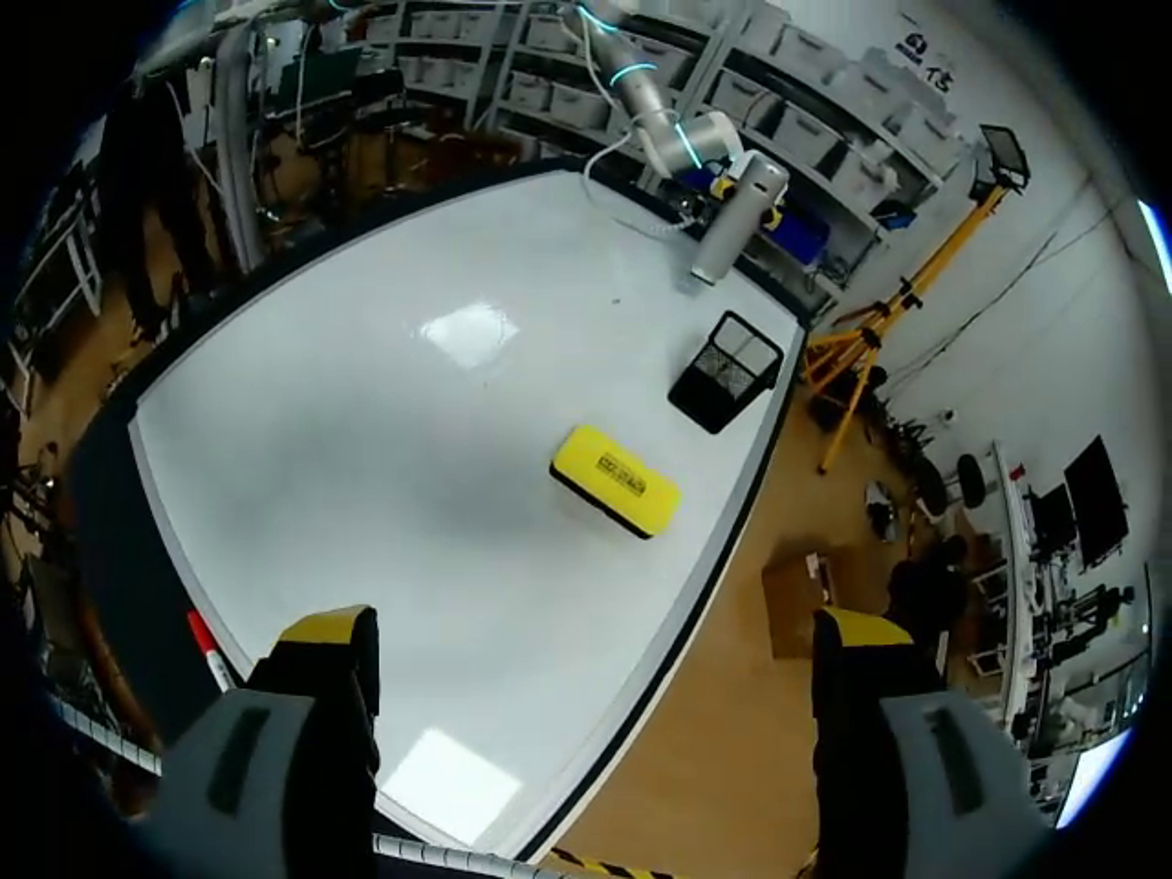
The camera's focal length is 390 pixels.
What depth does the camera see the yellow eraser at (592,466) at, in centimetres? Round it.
32 cm.
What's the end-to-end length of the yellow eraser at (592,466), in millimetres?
It comes to about 107 mm.
